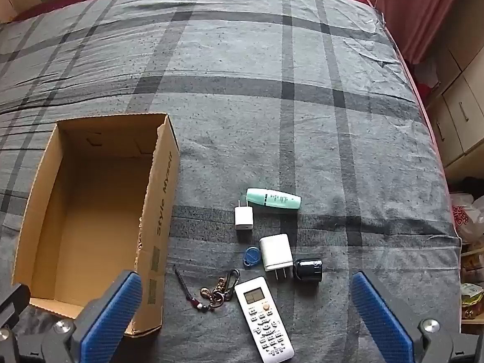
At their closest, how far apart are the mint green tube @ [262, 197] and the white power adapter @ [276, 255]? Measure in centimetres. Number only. 4.7
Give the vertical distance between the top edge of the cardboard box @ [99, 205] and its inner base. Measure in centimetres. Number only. 11.0
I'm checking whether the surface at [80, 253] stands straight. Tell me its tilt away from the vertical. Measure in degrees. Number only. 89
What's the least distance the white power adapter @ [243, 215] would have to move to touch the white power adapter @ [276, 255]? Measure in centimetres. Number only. 2.4
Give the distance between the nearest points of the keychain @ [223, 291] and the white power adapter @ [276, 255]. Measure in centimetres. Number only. 3.9
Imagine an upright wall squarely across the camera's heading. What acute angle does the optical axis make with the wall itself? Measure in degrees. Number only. 24
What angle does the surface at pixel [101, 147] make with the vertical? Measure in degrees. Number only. 9
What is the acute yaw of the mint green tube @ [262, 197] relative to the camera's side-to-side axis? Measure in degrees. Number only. 11
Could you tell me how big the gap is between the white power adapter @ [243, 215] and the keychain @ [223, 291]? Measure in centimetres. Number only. 6.4
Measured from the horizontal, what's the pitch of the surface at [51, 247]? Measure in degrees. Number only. 88
